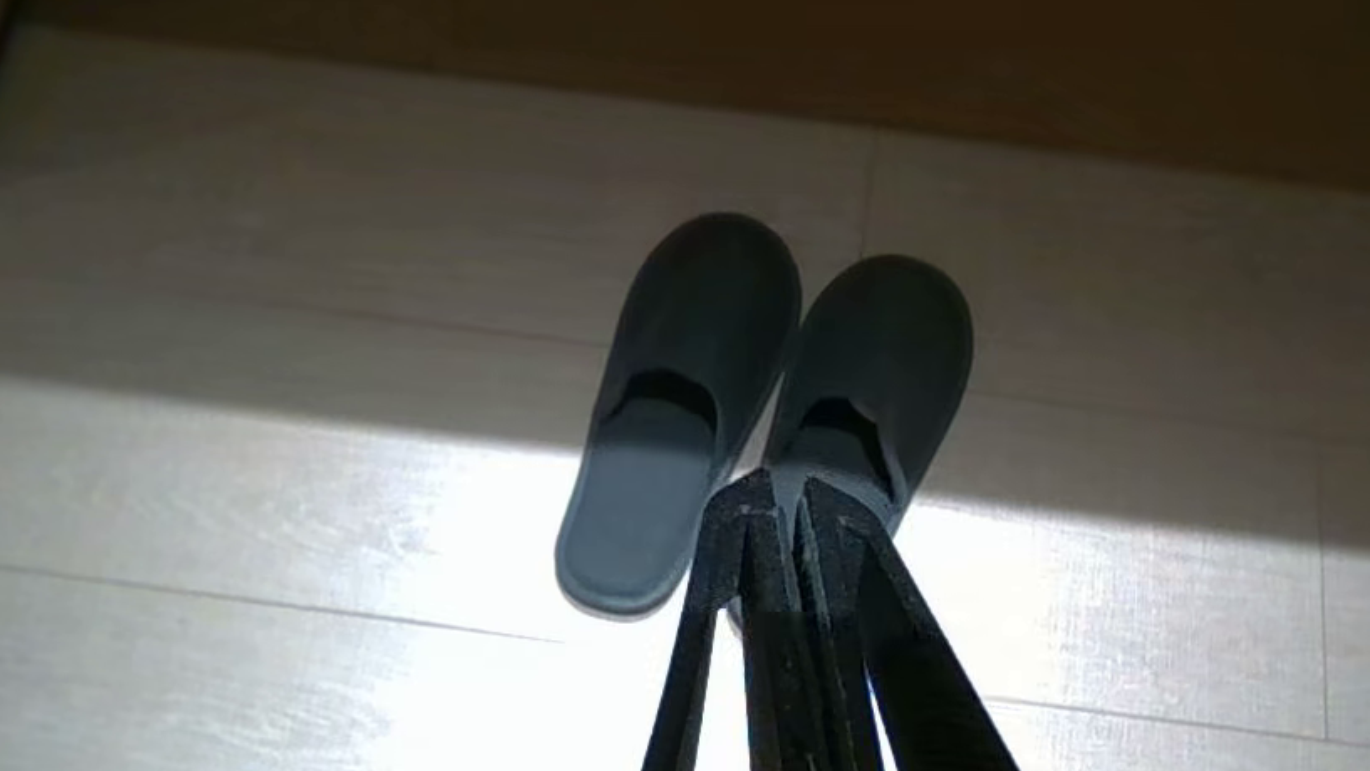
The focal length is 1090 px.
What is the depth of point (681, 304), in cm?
66.1
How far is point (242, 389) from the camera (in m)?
0.693
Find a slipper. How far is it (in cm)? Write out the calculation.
Position in the image: (718, 295)
Endpoints: (610, 613), (742, 217)
Size in pixels = √((742 - 610)² + (613 - 217)²) = 417 px
Physical size ≈ 26.9 cm
Distance from the camera = focal length · physical size / size in pixels = 1090 · 26.9 / 417 = 70.3 cm
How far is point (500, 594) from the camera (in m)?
0.661
